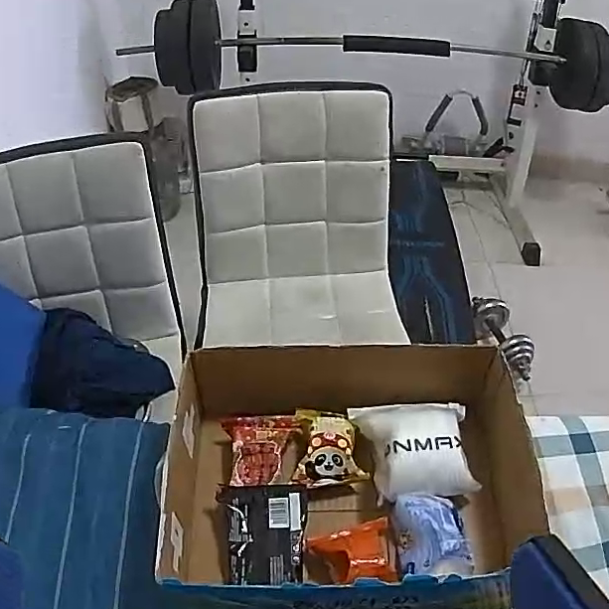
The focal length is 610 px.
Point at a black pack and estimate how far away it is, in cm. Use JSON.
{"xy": [265, 533], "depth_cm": 56.8}
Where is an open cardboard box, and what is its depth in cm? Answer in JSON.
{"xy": [518, 450], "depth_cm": 55.2}
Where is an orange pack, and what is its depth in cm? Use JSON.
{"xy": [351, 547], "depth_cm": 53.5}
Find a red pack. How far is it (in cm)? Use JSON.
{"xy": [257, 447], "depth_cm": 62.8}
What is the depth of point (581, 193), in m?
2.28
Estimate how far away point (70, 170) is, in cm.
99.0
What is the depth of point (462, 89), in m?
2.01
